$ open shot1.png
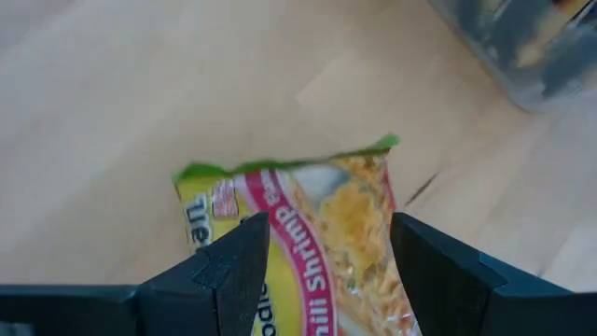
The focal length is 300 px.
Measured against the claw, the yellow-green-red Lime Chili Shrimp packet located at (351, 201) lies right.
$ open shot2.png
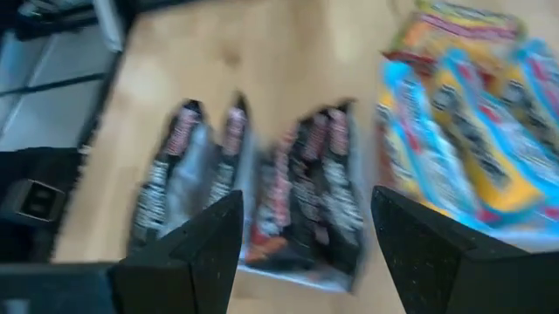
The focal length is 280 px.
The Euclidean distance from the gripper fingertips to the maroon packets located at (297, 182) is 0.099 metres.
